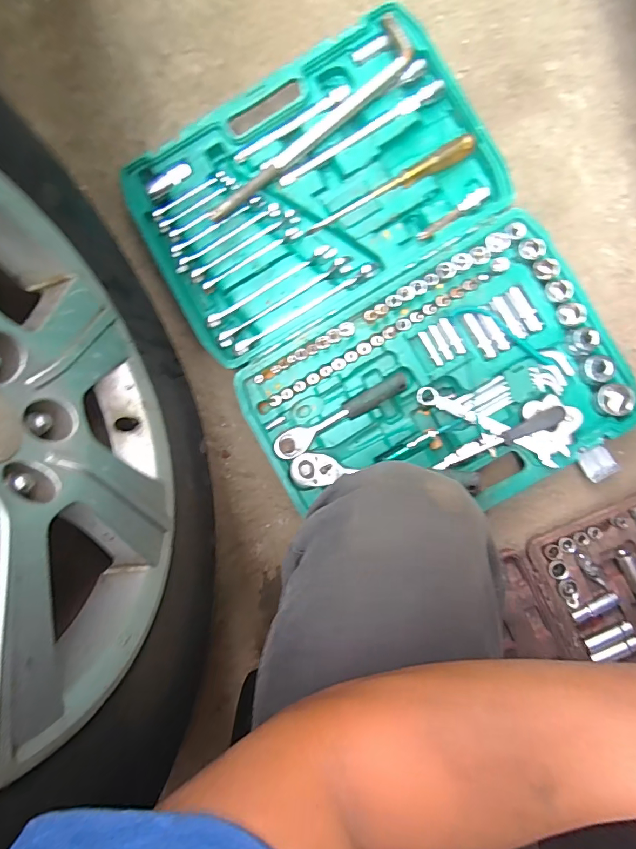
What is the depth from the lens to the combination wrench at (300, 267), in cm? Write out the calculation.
Edges: (210, 328), (337, 249)
Actual size parallel to the image plane ≈ 20.7 cm
Size in pixels = sqrt((337 - 210)^2 + (328 - 249)^2) = 150 px
Focal length ≈ 420 px
Depth = focal length * actual size / size in pixels = 420 * 20.7 / 150 = 58.0 cm
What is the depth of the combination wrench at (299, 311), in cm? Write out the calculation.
Edges: (234, 348), (372, 263)
Actual size parallel to the image plane ≈ 22.2 cm
Size in pixels = sqrt((372 - 234)^2 + (348 - 263)^2) = 162 px
Depth = focal length * actual size / size in pixels = 420 * 22.2 / 162 = 57.6 cm
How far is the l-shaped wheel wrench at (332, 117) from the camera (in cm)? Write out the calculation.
Edges: (393, 20), (213, 222)
Actual size parallel to the image plane ≈ 36.3 cm
Size in pixels = sqrt((393 - 213)^2 + (222 - 20)^2) = 271 px
Depth = focal length * actual size / size in pixels = 420 * 36.3 / 271 = 56.3 cm
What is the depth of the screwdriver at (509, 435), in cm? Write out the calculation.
Edges: (434, 465), (568, 417)
Actual size parallel to the image plane ≈ 18.2 cm
Size in pixels = sqrt((568 - 434)^2 + (465 - 417)^2) = 142 px
Depth = focal length * actual size / size in pixels = 420 * 18.2 / 142 = 53.8 cm
